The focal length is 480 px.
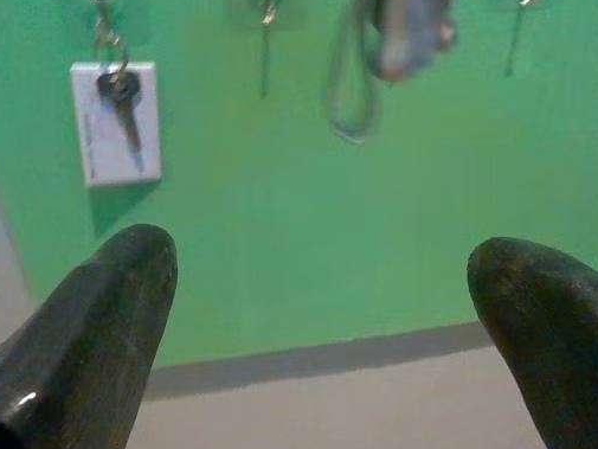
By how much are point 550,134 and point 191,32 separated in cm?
30.5

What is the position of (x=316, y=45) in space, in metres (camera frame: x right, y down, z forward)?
(0.013, -0.124, 0.335)

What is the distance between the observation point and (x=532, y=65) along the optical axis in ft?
1.228

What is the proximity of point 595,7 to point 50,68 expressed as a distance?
0.398 metres

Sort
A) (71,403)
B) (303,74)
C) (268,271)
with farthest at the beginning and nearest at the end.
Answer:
1. (268,271)
2. (303,74)
3. (71,403)

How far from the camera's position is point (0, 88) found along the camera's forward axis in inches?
12.32

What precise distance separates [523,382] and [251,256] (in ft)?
1.134

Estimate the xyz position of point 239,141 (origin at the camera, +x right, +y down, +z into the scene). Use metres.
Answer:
(-0.044, -0.062, 0.361)

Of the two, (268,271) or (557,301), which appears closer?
(557,301)

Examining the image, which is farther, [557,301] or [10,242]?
[10,242]

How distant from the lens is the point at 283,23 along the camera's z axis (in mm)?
323

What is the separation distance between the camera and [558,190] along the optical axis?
44.6 cm

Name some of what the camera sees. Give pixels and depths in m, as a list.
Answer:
- white tag (119, 122): 0.328 m

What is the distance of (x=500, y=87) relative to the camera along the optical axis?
14.80 inches

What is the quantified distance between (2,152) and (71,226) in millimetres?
72

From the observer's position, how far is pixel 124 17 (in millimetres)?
303

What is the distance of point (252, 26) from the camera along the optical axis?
1.052 ft

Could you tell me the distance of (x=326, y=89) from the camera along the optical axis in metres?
0.353
